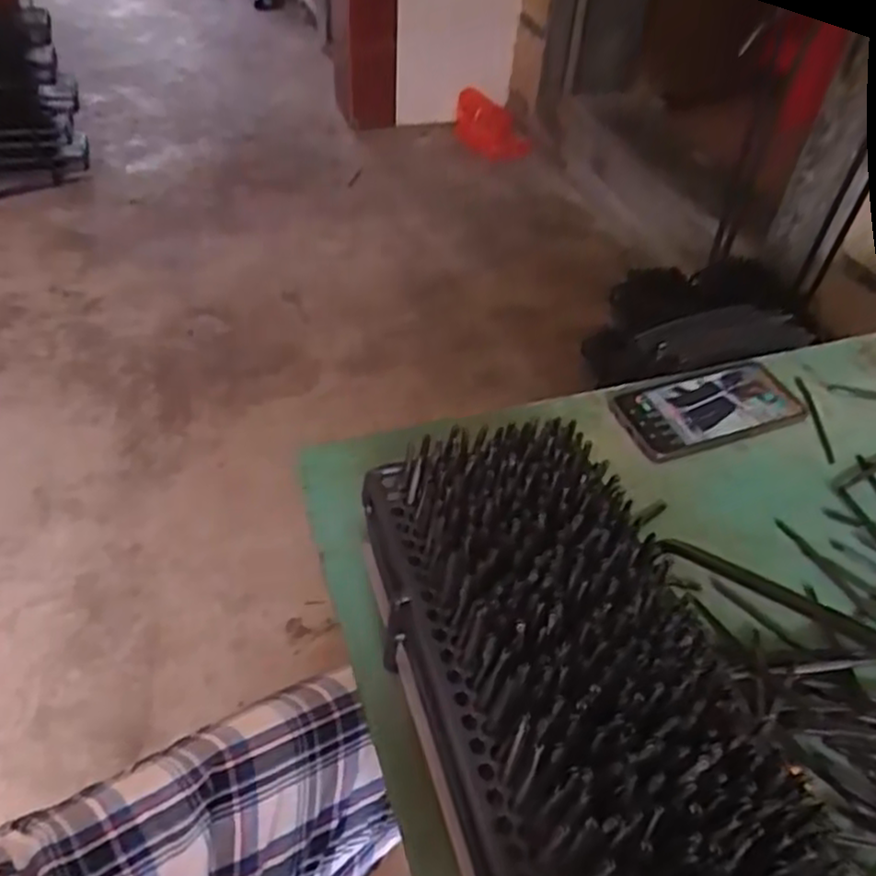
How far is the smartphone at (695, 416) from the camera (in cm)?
64.1
